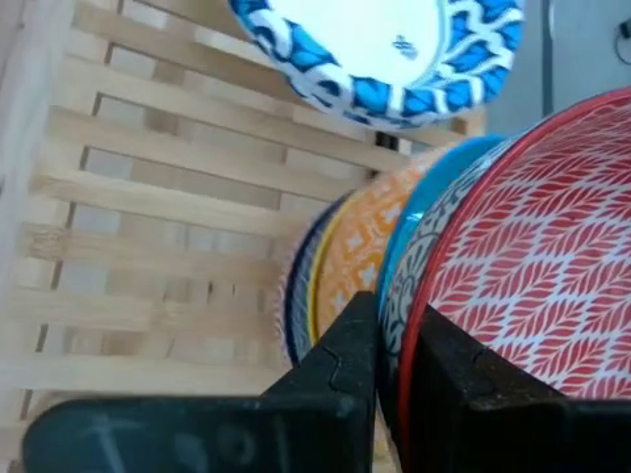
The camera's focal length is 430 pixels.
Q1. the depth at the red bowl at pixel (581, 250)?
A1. Roughly 5.0 inches.

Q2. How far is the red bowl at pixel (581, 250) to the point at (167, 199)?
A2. Roughly 7.1 inches.

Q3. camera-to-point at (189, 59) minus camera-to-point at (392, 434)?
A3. Roughly 5.8 inches.

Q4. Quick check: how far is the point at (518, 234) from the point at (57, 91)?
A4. Roughly 8.1 inches.

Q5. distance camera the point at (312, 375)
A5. Roughly 2.5 inches.

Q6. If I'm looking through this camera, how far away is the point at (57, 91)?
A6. Roughly 8.0 inches.

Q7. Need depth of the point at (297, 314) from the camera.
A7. Roughly 6.4 inches.

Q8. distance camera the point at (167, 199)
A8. Roughly 8.5 inches.

